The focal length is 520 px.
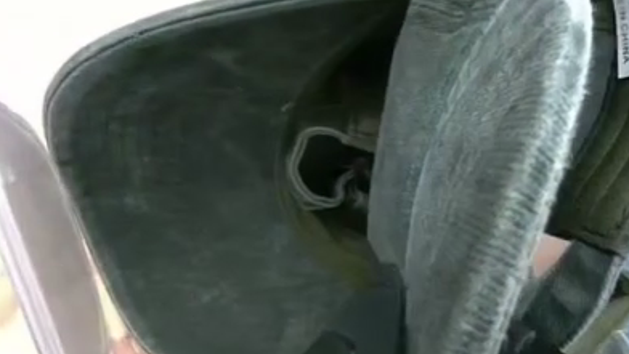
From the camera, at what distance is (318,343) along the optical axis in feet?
0.235

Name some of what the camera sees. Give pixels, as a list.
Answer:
- crown (454, 148)

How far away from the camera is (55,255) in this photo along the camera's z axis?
0.658 ft

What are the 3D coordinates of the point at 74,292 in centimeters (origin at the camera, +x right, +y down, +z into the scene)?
(-8.9, 4.4, 20.4)

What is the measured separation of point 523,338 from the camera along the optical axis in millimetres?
70

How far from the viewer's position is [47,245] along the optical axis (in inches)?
7.86

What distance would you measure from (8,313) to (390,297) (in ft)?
0.536

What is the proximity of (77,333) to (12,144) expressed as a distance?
7.3 cm

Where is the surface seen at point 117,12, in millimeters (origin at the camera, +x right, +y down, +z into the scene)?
(-75, -63, 212)

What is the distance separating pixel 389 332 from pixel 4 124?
175mm

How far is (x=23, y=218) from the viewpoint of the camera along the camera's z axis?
0.197 m

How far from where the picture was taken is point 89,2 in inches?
8.17

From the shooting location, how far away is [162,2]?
0.219 metres

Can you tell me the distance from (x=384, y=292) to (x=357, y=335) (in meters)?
0.018

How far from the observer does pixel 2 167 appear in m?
0.194
